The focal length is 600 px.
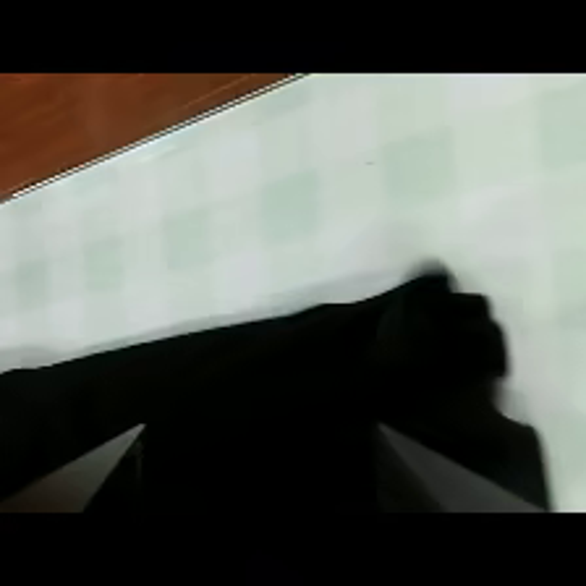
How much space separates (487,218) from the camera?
0.995 ft

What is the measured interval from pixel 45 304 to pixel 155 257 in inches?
4.53

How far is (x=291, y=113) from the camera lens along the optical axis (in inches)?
14.27

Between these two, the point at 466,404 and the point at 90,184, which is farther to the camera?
the point at 90,184

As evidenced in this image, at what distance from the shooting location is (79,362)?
0.44 metres

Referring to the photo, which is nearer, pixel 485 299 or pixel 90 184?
pixel 485 299

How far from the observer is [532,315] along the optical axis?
29.3 centimetres

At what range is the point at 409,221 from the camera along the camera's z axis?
32.4cm

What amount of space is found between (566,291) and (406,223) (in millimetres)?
86

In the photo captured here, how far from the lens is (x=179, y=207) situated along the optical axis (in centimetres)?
40.4

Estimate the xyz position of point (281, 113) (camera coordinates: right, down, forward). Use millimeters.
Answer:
(16, -129, 366)

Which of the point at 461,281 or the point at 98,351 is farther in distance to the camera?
the point at 98,351

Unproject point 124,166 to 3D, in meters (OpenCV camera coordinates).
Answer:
(-0.094, -0.115, 0.431)

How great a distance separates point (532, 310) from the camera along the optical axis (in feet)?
0.96

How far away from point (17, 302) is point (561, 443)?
40.1 cm

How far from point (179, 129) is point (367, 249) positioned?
0.531 feet

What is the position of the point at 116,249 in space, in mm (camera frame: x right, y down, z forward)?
(-100, -55, 433)

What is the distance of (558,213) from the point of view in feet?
0.94

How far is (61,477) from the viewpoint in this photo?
0.15 metres

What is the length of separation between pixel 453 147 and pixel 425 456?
203 millimetres

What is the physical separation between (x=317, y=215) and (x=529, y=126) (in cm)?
11.7
